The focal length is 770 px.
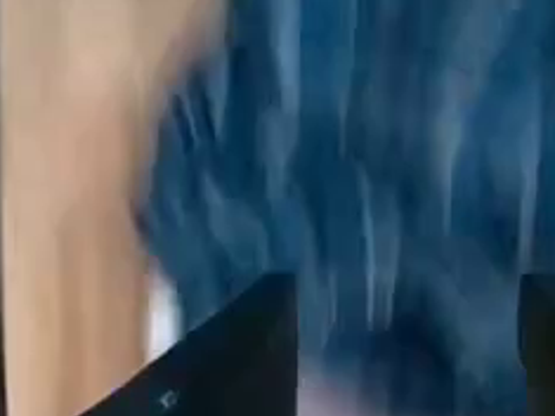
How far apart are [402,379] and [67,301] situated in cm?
21.1

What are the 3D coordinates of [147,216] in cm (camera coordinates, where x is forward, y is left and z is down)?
(39.0, 6.3, 0.4)

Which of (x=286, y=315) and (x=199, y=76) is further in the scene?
(x=199, y=76)

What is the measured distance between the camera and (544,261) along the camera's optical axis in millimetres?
323

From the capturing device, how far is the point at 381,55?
357mm

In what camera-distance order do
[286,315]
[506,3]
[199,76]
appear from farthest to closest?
[199,76], [506,3], [286,315]

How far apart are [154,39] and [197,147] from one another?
8.2cm

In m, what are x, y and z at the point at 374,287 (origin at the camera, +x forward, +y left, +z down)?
(0.336, -0.043, 0.034)

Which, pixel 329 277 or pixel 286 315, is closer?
pixel 286 315

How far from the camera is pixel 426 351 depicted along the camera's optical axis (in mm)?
327

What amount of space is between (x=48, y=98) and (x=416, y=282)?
0.846 feet

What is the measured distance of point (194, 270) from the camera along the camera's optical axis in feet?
1.268

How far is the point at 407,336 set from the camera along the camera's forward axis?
12.93 inches

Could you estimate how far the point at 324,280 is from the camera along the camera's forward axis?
1.148 feet

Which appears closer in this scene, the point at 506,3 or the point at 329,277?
the point at 506,3

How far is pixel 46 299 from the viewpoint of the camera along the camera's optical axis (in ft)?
1.486

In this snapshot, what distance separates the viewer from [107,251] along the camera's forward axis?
1.456ft

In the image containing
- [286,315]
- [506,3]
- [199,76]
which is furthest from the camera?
[199,76]

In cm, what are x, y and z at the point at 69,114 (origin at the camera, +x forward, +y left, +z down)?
(45.9, 12.0, -5.5)

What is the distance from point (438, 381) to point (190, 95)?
7.59 inches

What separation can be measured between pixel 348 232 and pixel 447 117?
7.0 cm

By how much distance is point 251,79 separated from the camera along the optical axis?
0.392m

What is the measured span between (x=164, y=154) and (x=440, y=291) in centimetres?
17.5
